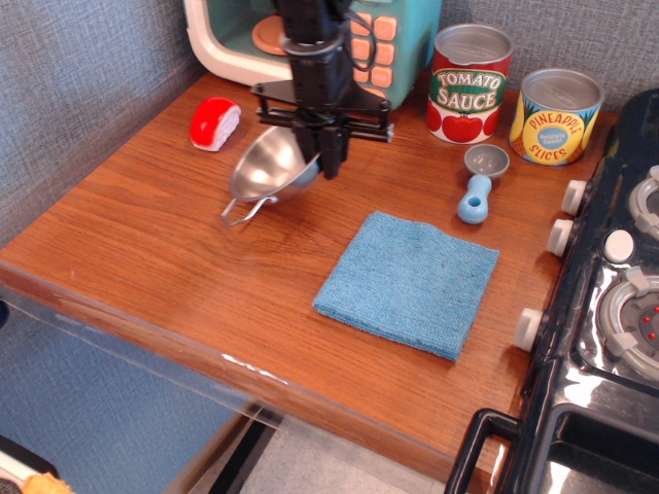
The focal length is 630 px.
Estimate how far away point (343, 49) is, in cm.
42.1
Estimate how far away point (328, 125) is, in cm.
43.5
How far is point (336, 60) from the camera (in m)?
0.413
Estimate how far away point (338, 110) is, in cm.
43.9
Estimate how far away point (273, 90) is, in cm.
44.5
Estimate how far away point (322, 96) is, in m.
0.420
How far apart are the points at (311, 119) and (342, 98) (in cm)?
3.0
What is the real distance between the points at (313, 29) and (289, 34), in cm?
1.7
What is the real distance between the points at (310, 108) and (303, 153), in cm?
4.3
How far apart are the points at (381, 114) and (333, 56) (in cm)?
5.1
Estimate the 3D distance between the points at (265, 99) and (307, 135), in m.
0.042
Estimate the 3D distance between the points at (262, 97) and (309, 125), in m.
0.042
